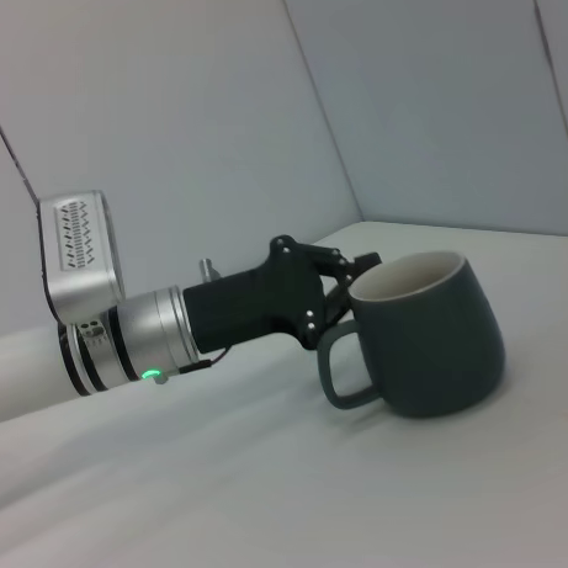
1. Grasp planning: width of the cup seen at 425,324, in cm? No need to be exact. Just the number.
12
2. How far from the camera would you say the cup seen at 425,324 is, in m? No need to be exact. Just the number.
0.46
